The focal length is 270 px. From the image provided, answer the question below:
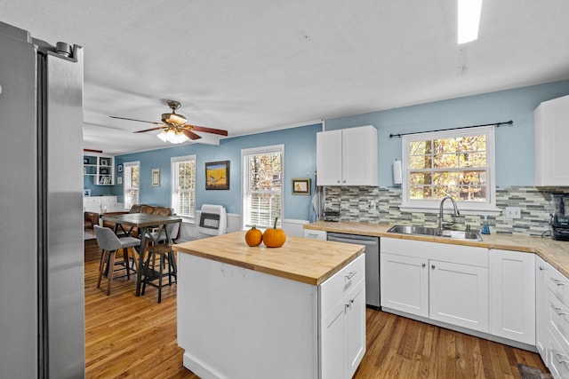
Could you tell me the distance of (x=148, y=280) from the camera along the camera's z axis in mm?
3504

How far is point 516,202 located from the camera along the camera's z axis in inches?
109

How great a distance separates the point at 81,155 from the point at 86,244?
708cm

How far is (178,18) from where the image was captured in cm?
166

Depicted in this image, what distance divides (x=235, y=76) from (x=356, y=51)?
44.1 inches

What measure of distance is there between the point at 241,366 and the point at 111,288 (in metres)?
2.85

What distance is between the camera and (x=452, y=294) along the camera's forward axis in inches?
101

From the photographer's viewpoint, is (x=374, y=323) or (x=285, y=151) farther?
(x=285, y=151)

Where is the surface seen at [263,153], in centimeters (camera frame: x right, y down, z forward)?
(-38, -65, 484)

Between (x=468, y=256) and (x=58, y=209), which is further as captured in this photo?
(x=468, y=256)

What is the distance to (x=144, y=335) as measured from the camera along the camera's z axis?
99.3 inches

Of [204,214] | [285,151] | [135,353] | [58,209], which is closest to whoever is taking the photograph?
[58,209]

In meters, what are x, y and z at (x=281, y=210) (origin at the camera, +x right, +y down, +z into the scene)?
(-0.05, 0.36, 4.55)

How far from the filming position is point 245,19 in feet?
5.48

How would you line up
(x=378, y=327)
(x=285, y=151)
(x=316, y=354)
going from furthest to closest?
(x=285, y=151) > (x=378, y=327) > (x=316, y=354)

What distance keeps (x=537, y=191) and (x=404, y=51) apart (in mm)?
2038

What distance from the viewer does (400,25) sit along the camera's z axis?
1735 mm

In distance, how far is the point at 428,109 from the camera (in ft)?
10.6

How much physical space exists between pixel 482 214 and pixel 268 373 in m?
2.75

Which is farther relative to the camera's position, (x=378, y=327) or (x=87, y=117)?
(x=87, y=117)

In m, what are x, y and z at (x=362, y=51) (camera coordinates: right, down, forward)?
(0.60, -1.07, 2.07)

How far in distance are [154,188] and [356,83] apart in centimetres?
605

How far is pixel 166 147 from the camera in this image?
6.61 m
